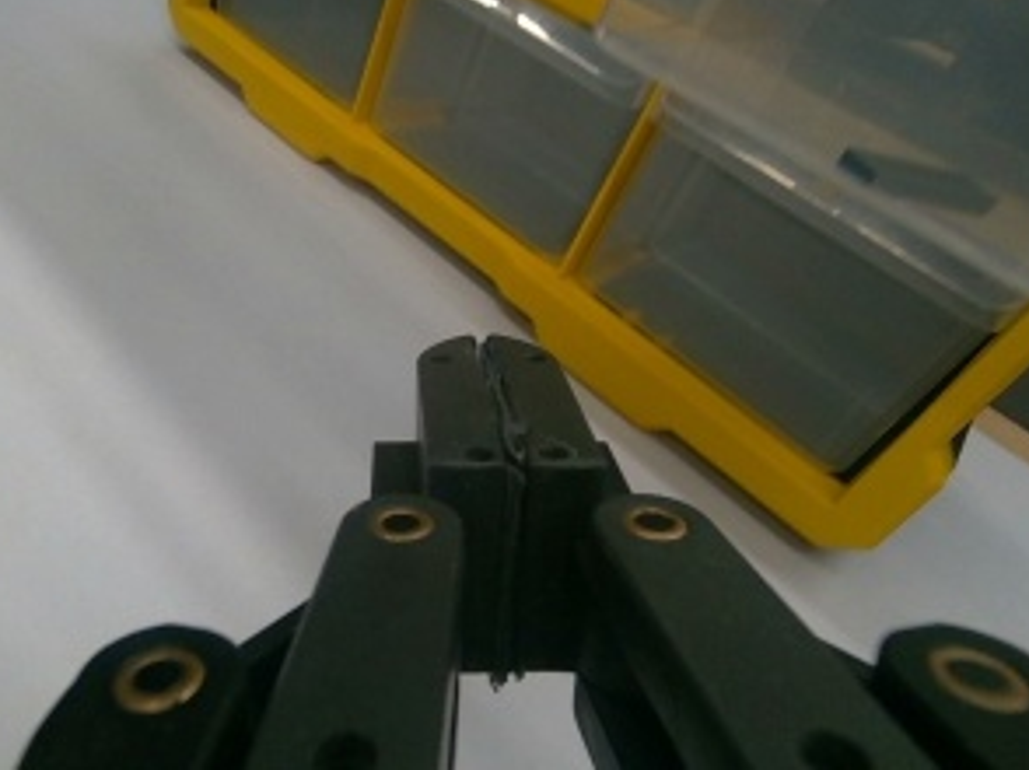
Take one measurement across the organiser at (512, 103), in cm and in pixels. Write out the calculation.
True size ≈ 7.6 cm
Opposite edges: (442, 175), (539, 9)
Apparent size = √((539 - 442)² + (175 - 9)²) = 192 px
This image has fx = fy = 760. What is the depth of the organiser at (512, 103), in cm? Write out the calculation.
Depth = focal length × true size / apparent size = 760 × 7.6 / 192 = 30.1 cm
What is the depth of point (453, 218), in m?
0.31
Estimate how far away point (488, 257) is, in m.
0.30
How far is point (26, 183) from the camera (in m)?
0.27
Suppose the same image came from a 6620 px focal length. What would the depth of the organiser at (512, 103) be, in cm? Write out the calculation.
Depth = focal length × true size / apparent size = 6620 × 7.6 / 192 = 262.0 cm
